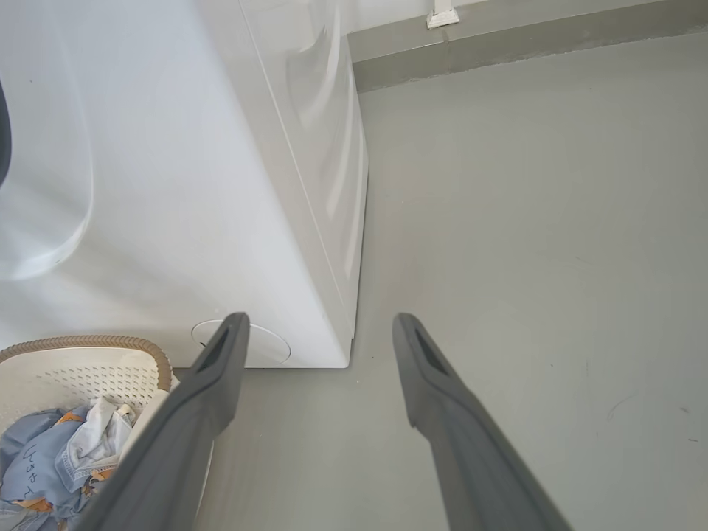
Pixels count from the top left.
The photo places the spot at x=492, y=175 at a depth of 23.1 in.
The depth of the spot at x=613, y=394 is 14.2 in.
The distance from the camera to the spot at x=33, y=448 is 13.8 in.
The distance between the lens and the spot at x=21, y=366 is 14.7 in.
